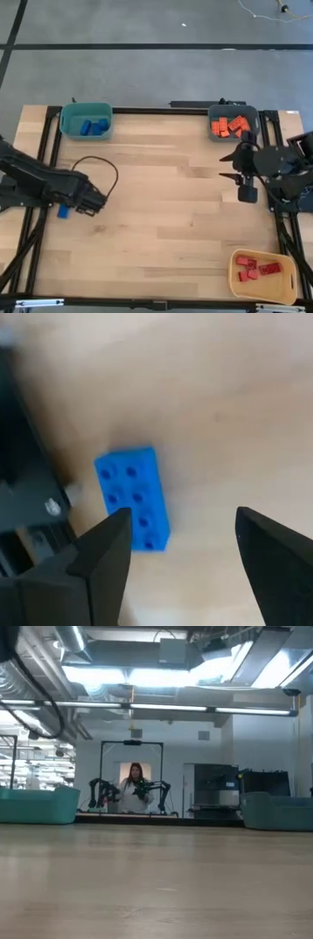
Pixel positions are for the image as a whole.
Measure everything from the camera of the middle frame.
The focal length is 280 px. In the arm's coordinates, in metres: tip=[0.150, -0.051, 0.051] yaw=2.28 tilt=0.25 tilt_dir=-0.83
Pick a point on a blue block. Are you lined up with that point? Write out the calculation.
Blue block: pixel (132, 496)
Spot straight below the gripper: (199, 465)
Error right in the picture ≈ -0.038 m
Error up in the picture ≈ -0.019 m
Picture right, in the arm's axes = (cos(yaw), sin(yaw)) = (cos(2.28), sin(2.28)) = (-0.651, 0.759)
Picture up, in the arm's axes = (-sin(yaw), cos(yaw)) = (-0.759, -0.651)
Move = error right · picture right + error up · picture up = -0.038 · (-0.651, 0.759) + (-0.019) · (-0.759, -0.651) = (0.039, -0.016) m
Target = tip + move = (0.150, -0.051) + (0.039, -0.016) = (0.189, -0.067) m
Length of the move = √(0.039² + (-0.016)²) = 0.042 m
Lined up (within 0.02 m)? 0.042 ≥ 0.02, so no
